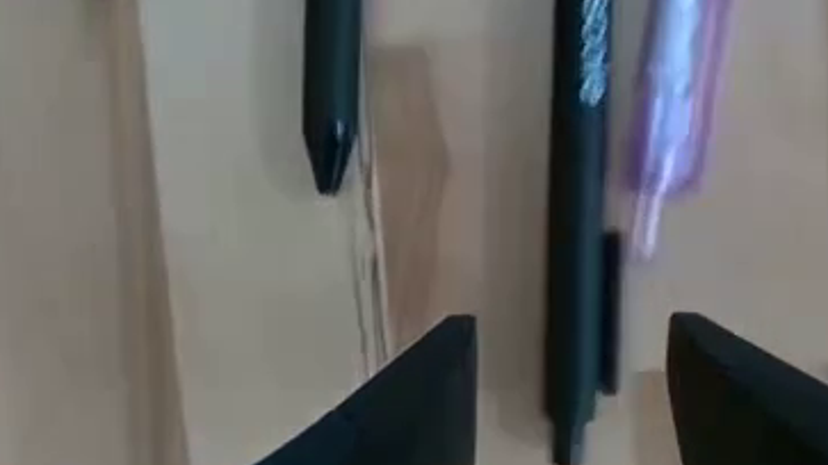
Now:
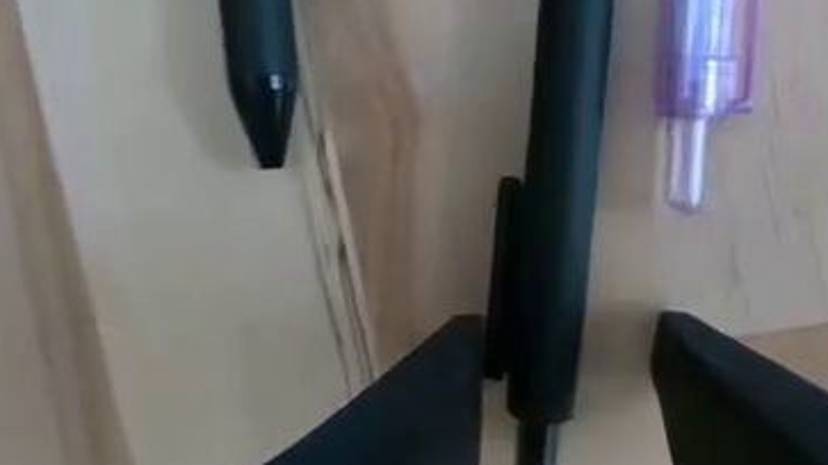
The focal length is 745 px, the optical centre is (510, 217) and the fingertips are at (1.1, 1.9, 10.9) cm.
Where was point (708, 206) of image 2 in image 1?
[657, 262]
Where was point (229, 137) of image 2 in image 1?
[297, 171]
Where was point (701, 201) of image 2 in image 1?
[652, 258]
